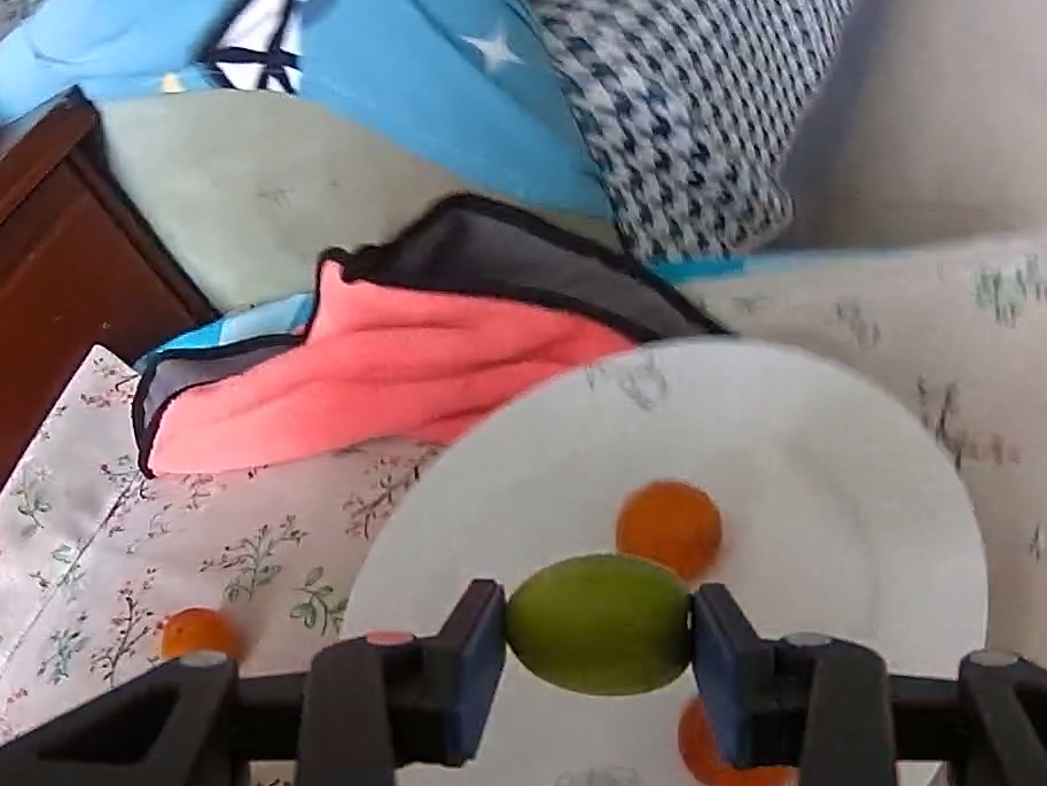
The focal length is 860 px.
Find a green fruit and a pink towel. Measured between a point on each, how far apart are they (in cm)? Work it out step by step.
Green fruit: at (602, 625), depth: about 13.5 cm
Pink towel: at (391, 362), depth: about 36.1 cm
Difference in the image plane: about 10.2 cm
Depth difference = 36.1 - 13.5 = 22.6 cm
Straight-line distance = sqrt(difference in the image plane^2 + depth difference^2) = sqrt(10.2^2 + 22.6^2) = 24.8 cm
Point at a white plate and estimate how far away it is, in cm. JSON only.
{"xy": [850, 522], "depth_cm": 24.5}
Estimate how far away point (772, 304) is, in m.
0.33
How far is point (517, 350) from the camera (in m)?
0.34
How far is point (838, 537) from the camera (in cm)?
24.4
